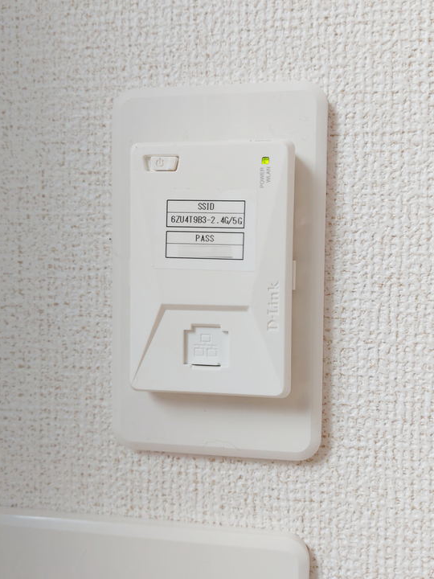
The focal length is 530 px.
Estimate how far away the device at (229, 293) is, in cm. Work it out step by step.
Edges: (220, 87), (220, 454)
Physical size ≈ 11.4 cm
Size in pixels = 454 - 87 = 367 px
Distance from the camera = focal length × physical size / size in pixels = 530 × 11.4 / 367 = 16.5 cm
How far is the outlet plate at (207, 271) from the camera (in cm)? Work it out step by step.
Edges: (219, 86), (219, 454)
Physical size ≈ 11.4 cm
Size in pixels = 454 - 86 = 368 px
Distance from the camera = focal length × physical size / size in pixels = 530 × 11.4 / 368 = 16.4 cm
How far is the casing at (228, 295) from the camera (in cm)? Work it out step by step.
Edges: (219, 86), (219, 454)
Physical size ≈ 11.4 cm
Size in pixels = 454 - 86 = 368 px
Distance from the camera = focal length × physical size / size in pixels = 530 × 11.4 / 368 = 16.4 cm
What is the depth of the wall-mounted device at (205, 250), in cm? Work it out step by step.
Edges: (219, 86), (219, 456)
Physical size ≈ 11.5 cm
Size in pixels = 456 - 86 = 370 px
Distance from the camera = focal length × physical size / size in pixels = 530 × 11.5 / 370 = 16.5 cm
